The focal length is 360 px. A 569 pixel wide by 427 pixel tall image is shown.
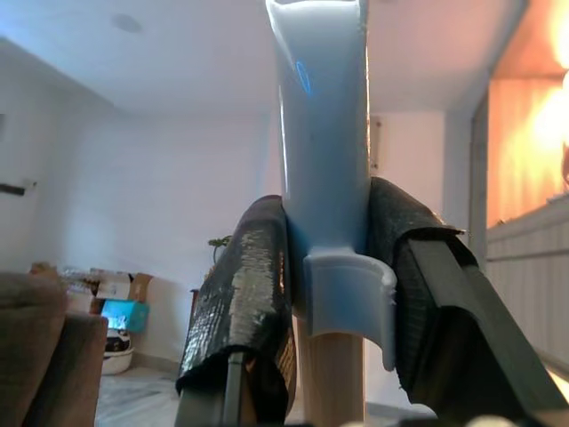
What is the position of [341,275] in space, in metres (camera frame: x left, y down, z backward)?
(-0.011, 0.014, -0.073)

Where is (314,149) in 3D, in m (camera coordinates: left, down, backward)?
(-0.006, -0.012, -0.076)

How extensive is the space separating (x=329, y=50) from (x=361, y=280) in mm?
47

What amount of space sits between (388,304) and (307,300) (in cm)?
1.9

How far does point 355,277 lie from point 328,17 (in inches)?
2.09

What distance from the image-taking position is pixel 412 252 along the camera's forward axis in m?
0.06

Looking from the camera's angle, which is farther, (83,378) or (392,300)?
(83,378)

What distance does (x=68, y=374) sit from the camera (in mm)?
874

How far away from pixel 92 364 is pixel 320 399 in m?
1.04

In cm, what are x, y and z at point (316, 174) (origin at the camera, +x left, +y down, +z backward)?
(-0.7, -0.7, -7.7)

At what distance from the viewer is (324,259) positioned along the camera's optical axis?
0.241 ft

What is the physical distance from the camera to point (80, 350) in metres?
0.90

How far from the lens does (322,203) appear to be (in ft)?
0.25

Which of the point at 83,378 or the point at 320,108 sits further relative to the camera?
the point at 83,378

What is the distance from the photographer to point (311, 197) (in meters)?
0.08

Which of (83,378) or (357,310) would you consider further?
(83,378)

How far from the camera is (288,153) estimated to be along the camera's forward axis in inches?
3.15

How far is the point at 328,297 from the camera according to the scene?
7.6cm

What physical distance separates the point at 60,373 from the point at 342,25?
1.05 m

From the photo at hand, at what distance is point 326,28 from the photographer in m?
0.07

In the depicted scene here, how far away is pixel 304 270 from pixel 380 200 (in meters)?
0.02
